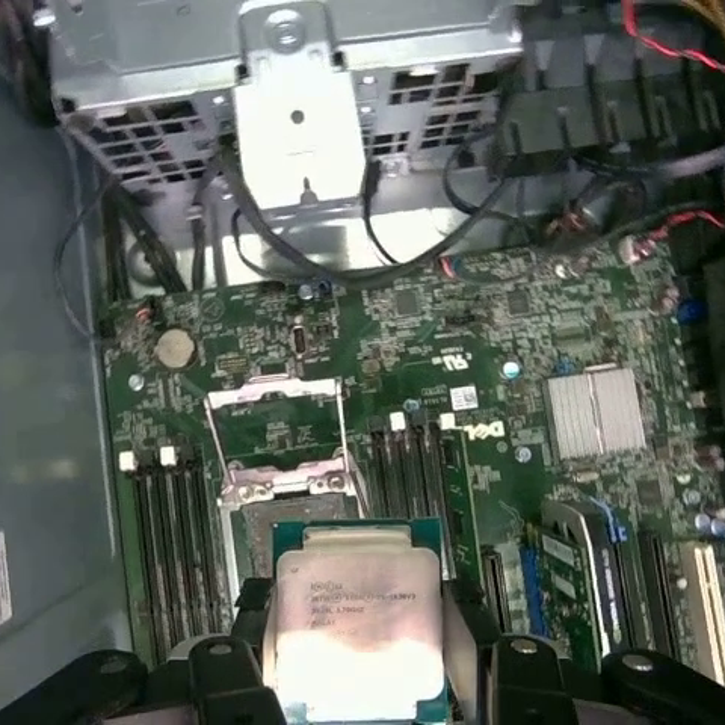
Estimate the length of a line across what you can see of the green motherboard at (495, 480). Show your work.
Real span ≈ 30.6 cm
Endpoints: (119, 519), (711, 459)
Span in pixels = √((711 − 119)² + (519 − 459)²) = 595 px
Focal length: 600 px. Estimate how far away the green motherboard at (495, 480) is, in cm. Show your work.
Distance = focal length × real span / span in pixels = 600 × 30.6 / 595 = 30.9 cm
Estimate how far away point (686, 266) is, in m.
0.303
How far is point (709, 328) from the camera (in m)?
0.286
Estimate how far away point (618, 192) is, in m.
0.324
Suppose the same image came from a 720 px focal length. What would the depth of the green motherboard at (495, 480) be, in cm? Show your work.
Distance = focal length × real span / span in pixels = 720 × 30.6 / 595 = 37.0 cm
